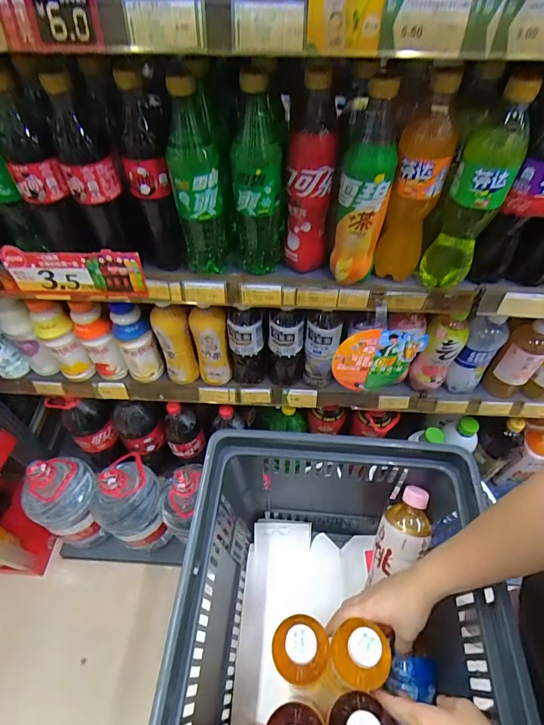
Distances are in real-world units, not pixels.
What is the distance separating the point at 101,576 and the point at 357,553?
2.582 ft

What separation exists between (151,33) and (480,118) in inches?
14.83

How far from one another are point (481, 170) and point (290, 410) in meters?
0.54

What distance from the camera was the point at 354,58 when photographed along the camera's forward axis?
1.122 feet

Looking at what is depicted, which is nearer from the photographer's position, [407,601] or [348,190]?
[407,601]

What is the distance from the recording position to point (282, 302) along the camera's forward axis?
1.876 ft

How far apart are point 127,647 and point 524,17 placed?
1317 mm

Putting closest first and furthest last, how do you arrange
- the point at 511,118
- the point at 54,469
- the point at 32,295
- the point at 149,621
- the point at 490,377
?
the point at 511,118 → the point at 32,295 → the point at 490,377 → the point at 54,469 → the point at 149,621

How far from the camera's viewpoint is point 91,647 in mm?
949

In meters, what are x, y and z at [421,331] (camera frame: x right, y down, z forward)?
(0.259, -0.053, 0.667)

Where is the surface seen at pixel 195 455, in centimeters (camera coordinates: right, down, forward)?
(-18.6, 22.6, 94.2)

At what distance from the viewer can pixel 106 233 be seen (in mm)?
516

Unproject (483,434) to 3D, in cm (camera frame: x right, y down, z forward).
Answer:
(47.7, 16.2, 87.3)

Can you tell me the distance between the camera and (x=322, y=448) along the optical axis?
0.49 m

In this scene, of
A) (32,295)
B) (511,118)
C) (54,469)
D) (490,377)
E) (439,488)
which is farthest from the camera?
(54,469)

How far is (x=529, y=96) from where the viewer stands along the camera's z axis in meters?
0.38

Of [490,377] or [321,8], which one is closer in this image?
[321,8]

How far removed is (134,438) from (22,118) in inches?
24.91

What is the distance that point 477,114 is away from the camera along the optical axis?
464 millimetres

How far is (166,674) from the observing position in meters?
0.35

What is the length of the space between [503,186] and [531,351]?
1.186 feet

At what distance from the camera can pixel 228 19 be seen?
319 mm

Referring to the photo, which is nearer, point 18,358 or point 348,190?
point 348,190
